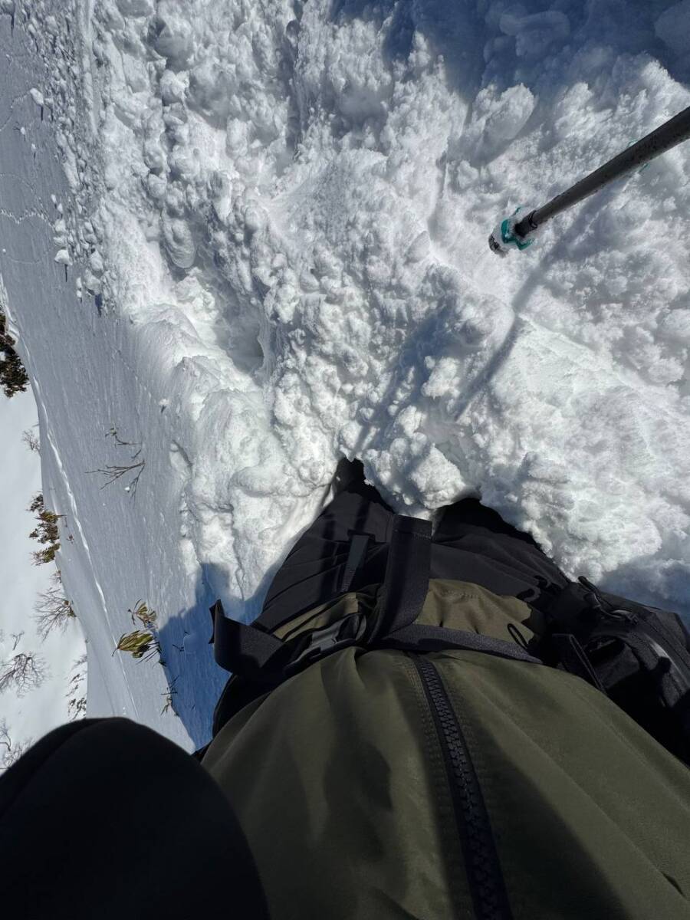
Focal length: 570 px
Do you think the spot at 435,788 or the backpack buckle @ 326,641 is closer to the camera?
I'd say the spot at 435,788.
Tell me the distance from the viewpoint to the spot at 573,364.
The depth is 60.0 cm.
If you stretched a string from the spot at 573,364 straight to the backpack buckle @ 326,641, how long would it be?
38.1 cm or so.
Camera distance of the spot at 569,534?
I'd say 60.2 cm.
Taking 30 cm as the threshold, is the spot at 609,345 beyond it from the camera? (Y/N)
Y
